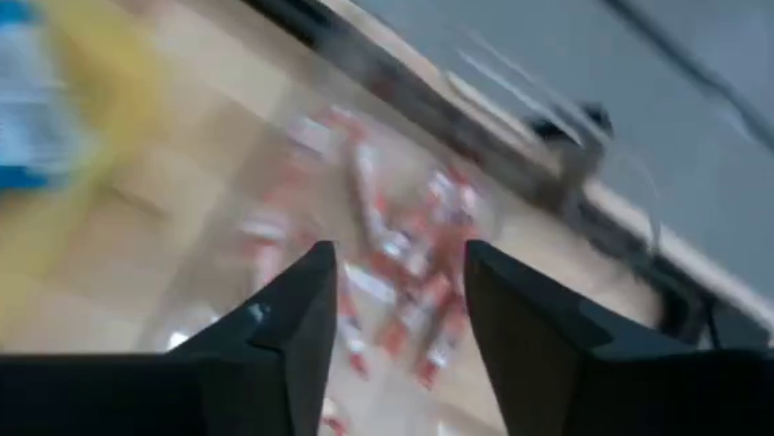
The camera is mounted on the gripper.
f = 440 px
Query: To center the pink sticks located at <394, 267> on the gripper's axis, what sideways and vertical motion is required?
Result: Right 4mm, then down 80mm.
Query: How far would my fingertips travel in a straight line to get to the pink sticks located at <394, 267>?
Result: 155mm.
